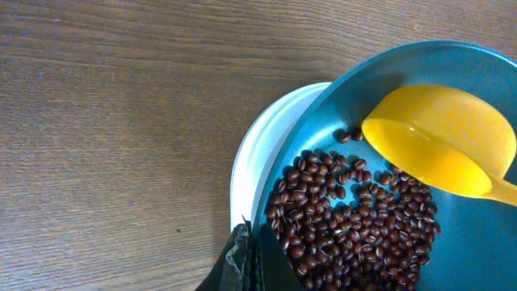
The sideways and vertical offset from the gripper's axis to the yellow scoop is 74mm to the right and 31mm up.
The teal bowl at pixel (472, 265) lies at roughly 159mm from the camera.
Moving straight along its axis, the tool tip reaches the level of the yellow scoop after 29mm.
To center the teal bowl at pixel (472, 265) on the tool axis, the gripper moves 132mm to the right and 64mm down.
